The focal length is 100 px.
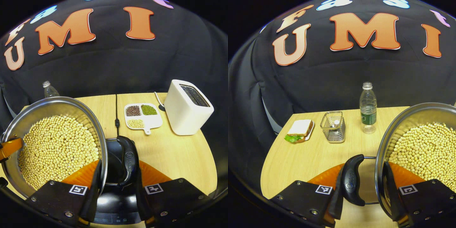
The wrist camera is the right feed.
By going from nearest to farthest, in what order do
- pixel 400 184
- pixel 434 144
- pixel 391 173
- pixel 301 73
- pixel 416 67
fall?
pixel 400 184
pixel 391 173
pixel 434 144
pixel 416 67
pixel 301 73

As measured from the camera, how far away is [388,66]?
1.499ft

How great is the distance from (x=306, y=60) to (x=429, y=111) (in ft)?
2.136

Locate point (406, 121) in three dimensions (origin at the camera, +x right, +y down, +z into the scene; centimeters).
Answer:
(12.0, 1.6, 16.0)

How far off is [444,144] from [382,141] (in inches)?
6.57

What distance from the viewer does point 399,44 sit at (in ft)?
1.171

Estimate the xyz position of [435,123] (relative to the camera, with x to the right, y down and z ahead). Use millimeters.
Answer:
(215, 25, 160)

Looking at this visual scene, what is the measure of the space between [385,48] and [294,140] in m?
0.712

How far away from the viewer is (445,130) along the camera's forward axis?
0.468 ft

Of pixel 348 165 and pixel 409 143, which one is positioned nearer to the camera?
pixel 348 165

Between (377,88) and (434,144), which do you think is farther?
(377,88)

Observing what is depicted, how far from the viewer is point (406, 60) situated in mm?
406

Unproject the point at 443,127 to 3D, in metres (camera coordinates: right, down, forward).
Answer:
(0.239, 0.037, 0.148)

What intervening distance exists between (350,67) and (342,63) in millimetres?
56

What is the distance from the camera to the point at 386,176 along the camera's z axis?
0.284ft

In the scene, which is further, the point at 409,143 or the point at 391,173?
the point at 409,143

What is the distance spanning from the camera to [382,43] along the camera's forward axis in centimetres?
38.1

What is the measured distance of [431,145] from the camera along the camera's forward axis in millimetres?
137

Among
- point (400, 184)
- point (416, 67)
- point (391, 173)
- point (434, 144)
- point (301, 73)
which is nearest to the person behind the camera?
point (400, 184)

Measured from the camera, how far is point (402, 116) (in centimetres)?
14.7

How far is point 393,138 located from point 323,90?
0.582 metres

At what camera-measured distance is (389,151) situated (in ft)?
0.485

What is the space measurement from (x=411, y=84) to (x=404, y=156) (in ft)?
1.879
